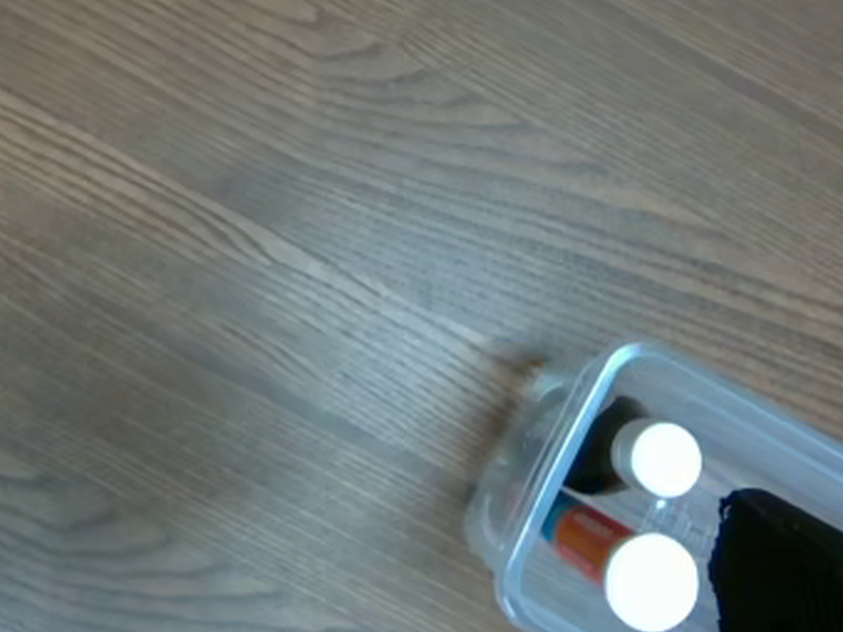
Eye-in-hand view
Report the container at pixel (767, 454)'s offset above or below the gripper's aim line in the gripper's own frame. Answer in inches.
The up/down move of the end effector in its own frame that lines it up with the container at pixel (767, 454) is 9.1 inches down.

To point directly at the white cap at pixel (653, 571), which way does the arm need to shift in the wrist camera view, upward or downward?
To face the white cap at pixel (653, 571) head-on, the arm should shift in its camera frame down.

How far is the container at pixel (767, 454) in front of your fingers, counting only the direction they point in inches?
Only counting the approach direction, the container at pixel (767, 454) is forward of the fingertip plane by 10.8 inches.

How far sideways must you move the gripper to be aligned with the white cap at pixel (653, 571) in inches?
Lining my fingers up with the white cap at pixel (653, 571) takes a sideways move of 4.7 inches right.

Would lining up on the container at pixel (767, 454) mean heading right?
Yes

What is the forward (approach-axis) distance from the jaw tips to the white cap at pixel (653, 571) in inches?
The along-axis distance from the fingertips to the white cap at pixel (653, 571) works out to 5.5 inches.

